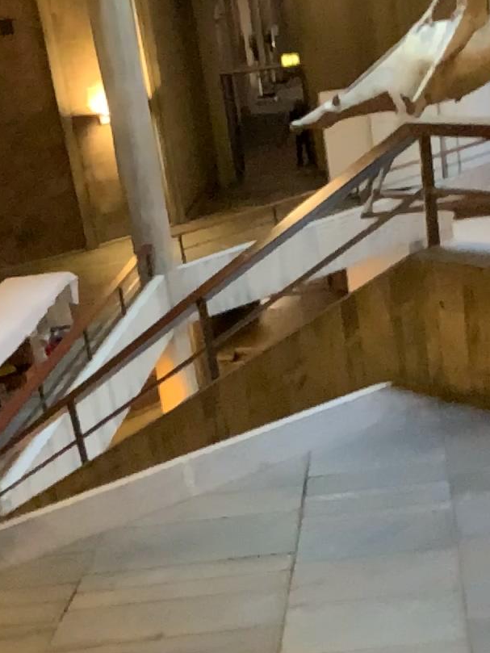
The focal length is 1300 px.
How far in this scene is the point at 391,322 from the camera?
190 inches

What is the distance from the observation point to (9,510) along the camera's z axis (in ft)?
13.6

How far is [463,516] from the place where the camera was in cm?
357

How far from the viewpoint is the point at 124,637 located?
3.21 m

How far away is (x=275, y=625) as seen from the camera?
124 inches

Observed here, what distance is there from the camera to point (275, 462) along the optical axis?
4217 mm

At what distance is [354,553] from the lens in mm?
3458
